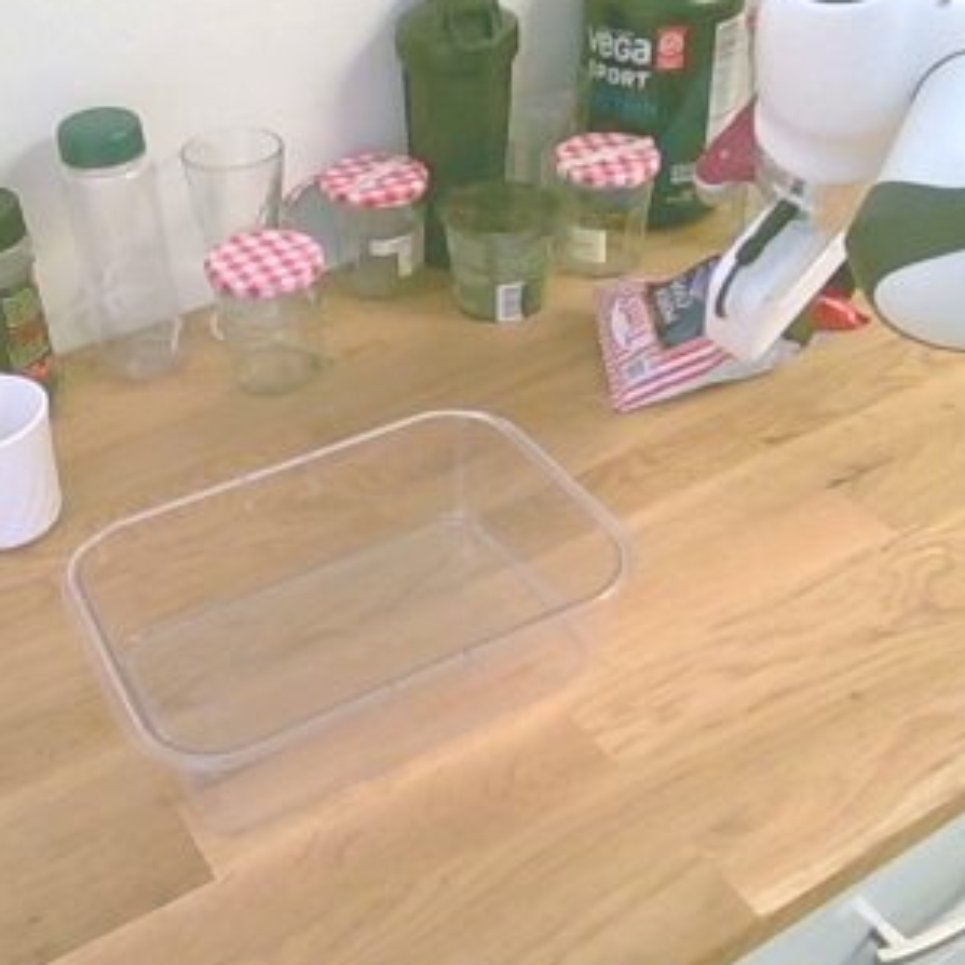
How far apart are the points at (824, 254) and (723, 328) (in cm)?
7.2
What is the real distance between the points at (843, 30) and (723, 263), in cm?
17.1
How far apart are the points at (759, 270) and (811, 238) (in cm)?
3.4
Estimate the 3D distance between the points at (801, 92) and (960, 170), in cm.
9.5
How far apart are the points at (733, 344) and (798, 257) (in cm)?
6.3
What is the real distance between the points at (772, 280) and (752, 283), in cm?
1.0
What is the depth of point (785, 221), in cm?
69.1
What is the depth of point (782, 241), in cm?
70.2
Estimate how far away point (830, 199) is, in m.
0.664
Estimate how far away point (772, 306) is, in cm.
71.8
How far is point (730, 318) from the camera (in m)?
0.720
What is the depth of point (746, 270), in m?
0.697
